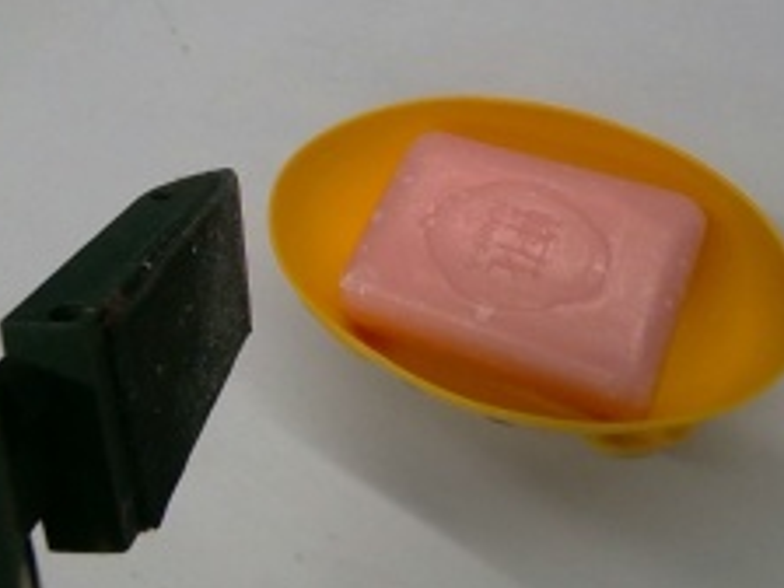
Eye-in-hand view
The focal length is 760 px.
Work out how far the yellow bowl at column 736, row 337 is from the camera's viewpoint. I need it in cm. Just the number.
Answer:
16.7
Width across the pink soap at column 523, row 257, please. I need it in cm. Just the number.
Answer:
7.2
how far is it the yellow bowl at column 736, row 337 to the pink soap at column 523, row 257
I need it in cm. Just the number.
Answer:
5.0
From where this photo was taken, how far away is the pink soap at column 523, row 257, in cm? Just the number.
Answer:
17.1
